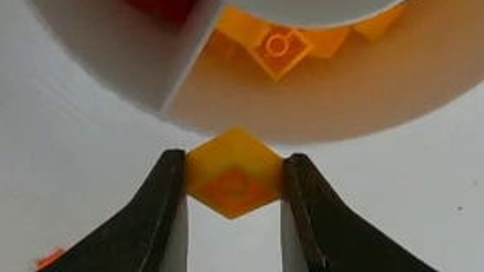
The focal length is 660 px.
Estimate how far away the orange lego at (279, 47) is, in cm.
20.4
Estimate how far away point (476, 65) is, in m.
0.178
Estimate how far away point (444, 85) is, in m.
0.181
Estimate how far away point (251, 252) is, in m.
0.308
